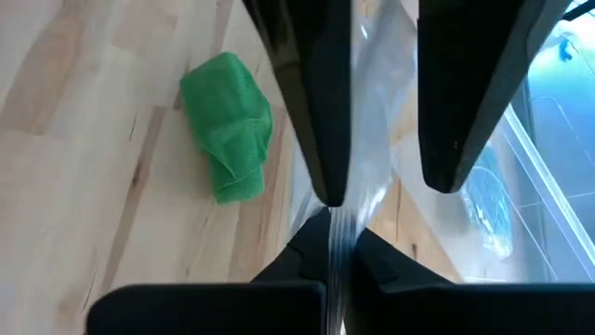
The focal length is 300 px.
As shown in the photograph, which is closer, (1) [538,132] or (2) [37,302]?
(2) [37,302]

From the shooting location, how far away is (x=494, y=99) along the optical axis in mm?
74

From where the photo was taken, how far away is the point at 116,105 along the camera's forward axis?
9.36 inches

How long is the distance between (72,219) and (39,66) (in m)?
0.12

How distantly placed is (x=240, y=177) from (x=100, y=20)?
178mm

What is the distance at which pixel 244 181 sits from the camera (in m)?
0.23

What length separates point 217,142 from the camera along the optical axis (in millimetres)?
227

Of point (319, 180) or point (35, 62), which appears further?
point (35, 62)

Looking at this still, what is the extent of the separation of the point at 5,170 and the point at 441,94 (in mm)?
265

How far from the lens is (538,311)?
0.04 meters

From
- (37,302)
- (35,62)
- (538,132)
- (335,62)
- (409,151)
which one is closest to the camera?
(335,62)

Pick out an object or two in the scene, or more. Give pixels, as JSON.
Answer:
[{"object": "clear plastic bag", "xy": [358, 140]}]

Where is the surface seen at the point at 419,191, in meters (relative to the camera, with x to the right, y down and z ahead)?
(0.138, 0.026, 0.354)

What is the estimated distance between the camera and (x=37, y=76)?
0.22 m

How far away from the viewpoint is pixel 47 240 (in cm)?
20.1

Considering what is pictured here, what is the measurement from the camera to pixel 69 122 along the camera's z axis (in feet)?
0.73

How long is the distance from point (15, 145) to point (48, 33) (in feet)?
0.30

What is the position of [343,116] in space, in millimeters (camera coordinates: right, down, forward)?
(9, -12, 68)
